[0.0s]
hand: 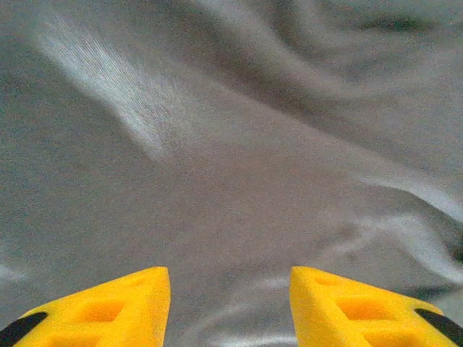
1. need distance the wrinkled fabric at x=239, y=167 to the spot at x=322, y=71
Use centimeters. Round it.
7 centimeters
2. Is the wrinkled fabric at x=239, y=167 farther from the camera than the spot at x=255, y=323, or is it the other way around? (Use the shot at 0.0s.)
The spot at x=255, y=323, it's more distant.
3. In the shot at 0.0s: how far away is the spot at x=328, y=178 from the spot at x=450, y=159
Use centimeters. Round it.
~11 centimeters
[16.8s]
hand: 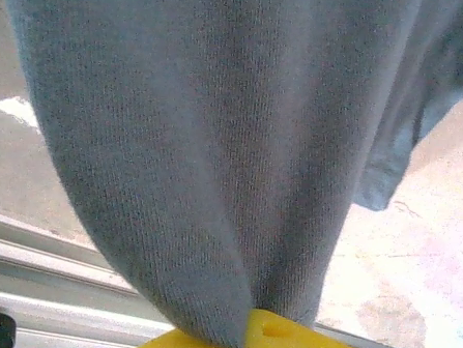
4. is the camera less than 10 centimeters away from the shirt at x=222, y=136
No
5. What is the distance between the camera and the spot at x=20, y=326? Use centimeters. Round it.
The spot at x=20, y=326 sits about 18 centimeters away.
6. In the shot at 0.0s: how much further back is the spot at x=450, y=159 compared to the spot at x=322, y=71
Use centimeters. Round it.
The spot at x=450, y=159 sits 6 centimeters further back.
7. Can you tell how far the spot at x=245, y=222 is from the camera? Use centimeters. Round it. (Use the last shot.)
The depth is 13 centimeters.
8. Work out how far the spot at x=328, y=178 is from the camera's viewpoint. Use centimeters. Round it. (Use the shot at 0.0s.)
17 centimeters.
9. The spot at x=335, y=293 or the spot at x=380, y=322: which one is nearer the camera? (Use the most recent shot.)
the spot at x=335, y=293
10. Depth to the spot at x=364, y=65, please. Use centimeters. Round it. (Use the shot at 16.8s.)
Around 15 centimeters.
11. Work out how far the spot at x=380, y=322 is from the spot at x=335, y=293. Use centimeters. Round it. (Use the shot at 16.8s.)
I get 7 centimeters.
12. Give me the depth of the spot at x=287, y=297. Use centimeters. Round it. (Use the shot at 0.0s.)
19 centimeters.
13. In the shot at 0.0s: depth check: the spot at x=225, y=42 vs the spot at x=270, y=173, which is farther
I think the spot at x=270, y=173.
